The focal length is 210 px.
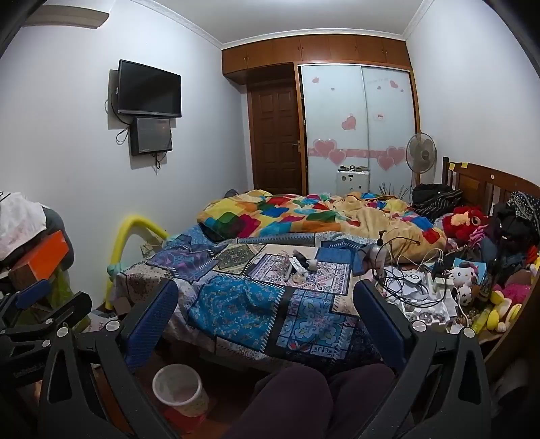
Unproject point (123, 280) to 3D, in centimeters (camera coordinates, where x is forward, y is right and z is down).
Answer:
(62.4, -52.0, 21.1)

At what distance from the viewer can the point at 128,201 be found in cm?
121.9

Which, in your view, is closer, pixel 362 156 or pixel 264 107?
pixel 362 156

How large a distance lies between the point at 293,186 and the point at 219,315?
2.79 meters

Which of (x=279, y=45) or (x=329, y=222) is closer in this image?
(x=329, y=222)

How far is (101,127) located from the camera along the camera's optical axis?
91.2 cm

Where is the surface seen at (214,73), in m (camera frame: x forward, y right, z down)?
(2.053, -0.614, -1.875)

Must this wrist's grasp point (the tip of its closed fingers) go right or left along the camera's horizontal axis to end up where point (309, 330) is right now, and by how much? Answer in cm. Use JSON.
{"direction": "right", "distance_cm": 11.6}

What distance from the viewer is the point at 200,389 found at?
484 mm

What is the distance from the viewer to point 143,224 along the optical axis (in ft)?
4.33

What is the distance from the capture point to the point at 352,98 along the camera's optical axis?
1.94 meters

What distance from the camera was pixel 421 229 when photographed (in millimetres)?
812

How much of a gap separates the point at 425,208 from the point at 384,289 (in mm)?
969

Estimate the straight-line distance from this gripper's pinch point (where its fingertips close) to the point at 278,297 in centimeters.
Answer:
45.0

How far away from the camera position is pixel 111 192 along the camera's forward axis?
1075 mm

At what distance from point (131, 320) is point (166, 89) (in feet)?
5.96

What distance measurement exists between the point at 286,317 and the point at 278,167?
283.4 cm

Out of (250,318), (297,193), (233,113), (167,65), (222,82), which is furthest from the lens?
(297,193)

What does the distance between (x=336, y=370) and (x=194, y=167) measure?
2.01 m

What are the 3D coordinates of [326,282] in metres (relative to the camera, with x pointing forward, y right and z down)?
(0.581, 0.185, 0.175)

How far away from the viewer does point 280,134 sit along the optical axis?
2922 millimetres

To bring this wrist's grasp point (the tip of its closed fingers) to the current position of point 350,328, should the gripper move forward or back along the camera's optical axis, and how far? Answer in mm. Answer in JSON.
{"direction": "forward", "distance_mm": 320}

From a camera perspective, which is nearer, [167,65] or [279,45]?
[167,65]

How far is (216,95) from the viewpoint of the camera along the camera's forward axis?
7.135ft

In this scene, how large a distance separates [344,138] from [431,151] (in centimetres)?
102.5

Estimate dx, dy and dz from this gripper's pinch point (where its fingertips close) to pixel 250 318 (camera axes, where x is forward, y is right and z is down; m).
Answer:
(0.406, -0.038, 0.226)

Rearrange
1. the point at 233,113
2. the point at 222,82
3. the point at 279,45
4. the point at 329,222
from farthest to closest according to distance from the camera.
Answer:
1. the point at 233,113
2. the point at 222,82
3. the point at 279,45
4. the point at 329,222
